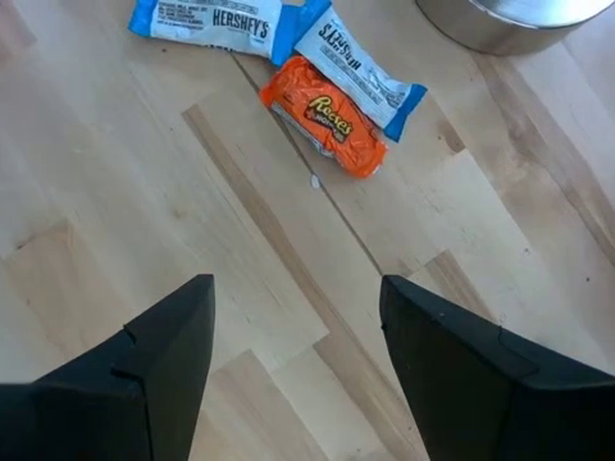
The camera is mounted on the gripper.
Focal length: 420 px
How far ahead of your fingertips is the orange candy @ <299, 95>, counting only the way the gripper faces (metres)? 0.143 metres
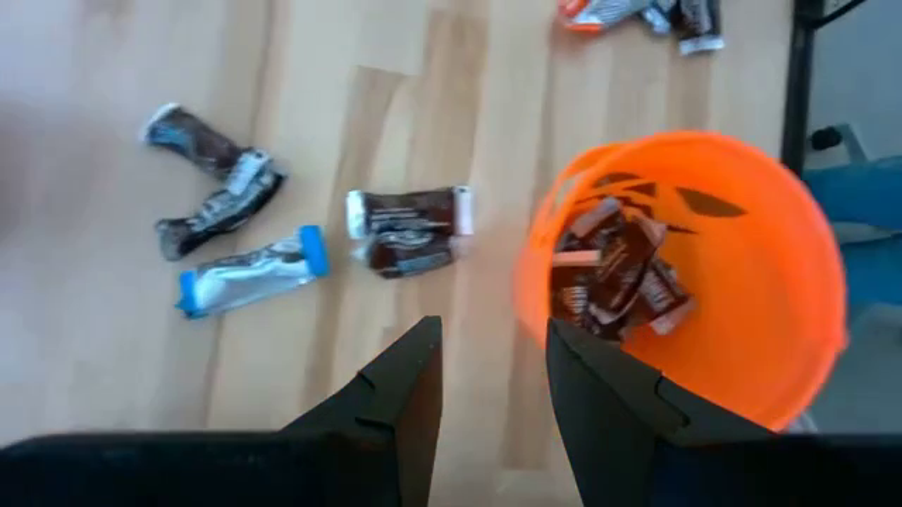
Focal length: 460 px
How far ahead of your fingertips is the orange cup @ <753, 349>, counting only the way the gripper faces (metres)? 0.110 metres
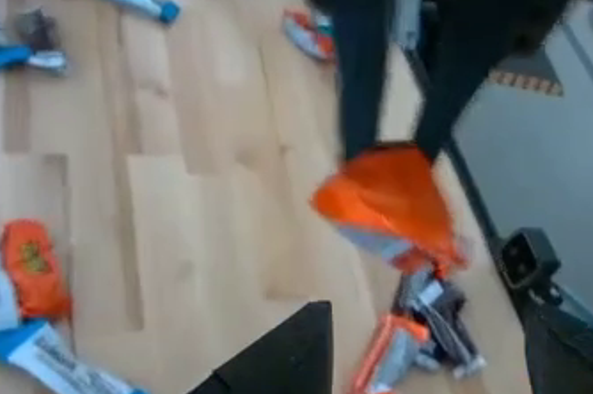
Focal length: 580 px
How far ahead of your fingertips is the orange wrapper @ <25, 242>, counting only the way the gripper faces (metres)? 0.257 metres
